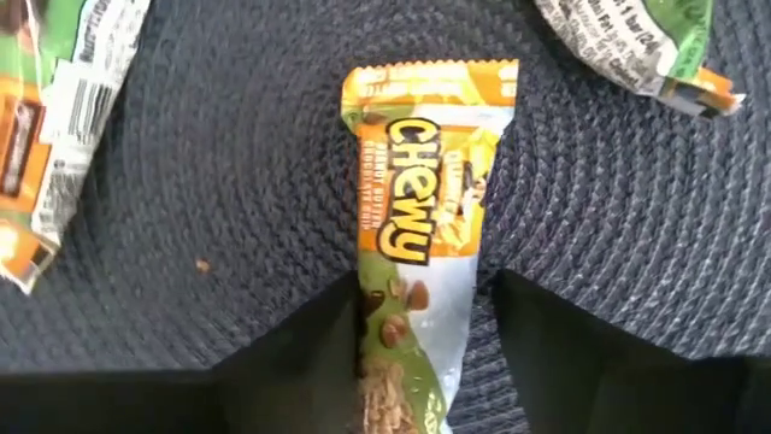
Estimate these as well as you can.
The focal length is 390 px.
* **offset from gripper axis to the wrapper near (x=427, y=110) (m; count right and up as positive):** [0.00, 0.05]
